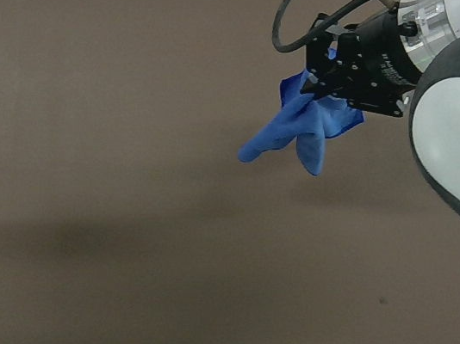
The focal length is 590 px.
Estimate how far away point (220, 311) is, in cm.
83.6
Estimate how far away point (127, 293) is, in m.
0.837
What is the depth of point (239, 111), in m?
0.865
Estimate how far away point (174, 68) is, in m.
0.875
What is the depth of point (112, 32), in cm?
87.8
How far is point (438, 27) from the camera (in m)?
0.419
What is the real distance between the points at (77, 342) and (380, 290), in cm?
43.4
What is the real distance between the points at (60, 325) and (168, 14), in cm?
47.5
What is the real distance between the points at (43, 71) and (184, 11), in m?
0.227
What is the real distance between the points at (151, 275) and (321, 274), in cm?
24.3
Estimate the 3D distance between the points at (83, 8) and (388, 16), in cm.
56.4
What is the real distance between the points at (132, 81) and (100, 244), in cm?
24.3
